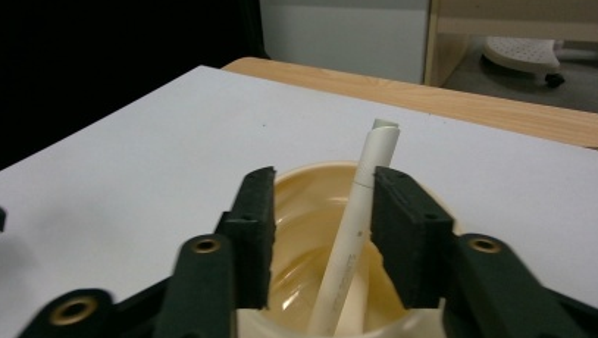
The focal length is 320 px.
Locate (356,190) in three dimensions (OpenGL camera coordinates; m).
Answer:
(0.022, -0.008, -0.121)

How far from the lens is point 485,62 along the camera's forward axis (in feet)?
5.802

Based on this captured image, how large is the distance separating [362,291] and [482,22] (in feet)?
4.545

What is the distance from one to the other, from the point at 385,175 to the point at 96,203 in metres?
0.320

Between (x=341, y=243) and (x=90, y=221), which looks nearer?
(x=341, y=243)

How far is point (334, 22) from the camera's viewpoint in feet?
4.982

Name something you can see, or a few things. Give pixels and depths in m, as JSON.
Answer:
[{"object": "pen", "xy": [357, 238], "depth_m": 0.136}]

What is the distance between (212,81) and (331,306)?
1.452 feet

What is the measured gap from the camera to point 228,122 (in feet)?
1.300

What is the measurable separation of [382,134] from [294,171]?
2.05 inches

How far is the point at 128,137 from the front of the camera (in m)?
0.409

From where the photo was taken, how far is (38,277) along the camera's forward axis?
25.4 cm

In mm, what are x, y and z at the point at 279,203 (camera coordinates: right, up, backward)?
(-9, -17, -155)

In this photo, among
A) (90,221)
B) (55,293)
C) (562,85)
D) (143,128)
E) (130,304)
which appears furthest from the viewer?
(562,85)

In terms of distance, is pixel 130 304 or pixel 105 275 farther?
pixel 105 275

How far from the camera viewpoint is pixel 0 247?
28.8 cm

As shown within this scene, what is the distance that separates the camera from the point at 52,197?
335 mm

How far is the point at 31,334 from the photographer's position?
50 mm
